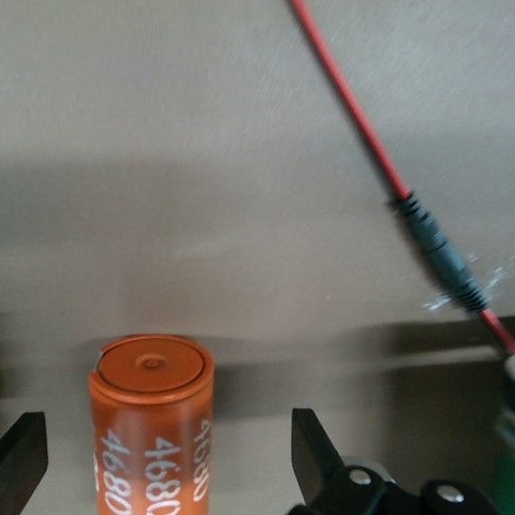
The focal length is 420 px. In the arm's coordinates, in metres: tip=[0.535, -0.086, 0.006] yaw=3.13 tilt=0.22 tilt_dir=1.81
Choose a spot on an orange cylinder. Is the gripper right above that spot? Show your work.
Orange cylinder: at (150, 425)
Spot straight below the gripper: (171, 419)
Error right in the image ≈ -0.006 m
Error up in the image ≈ 0.018 m
Image right, in the arm's axes = (cos(yaw), sin(yaw)) = (cos(3.13), sin(3.13)) = (-1.000, 0.012)
Image up, in the arm's axes = (-sin(yaw), cos(yaw)) = (-0.012, -1.000)
Move = error right × image right + error up × image up = -0.006 × (-1.000, 0.012) + 0.018 × (-0.012, -1.000) = (0.006, -0.018) m
Goal = tip + move = (0.535, -0.086) + (0.006, -0.018) = (0.541, -0.104) m
Distance to move = √(0.006² + (-0.018)²) = 0.019 m
Lined up (within 0.02 m)? 0.019 < 0.02, so yes
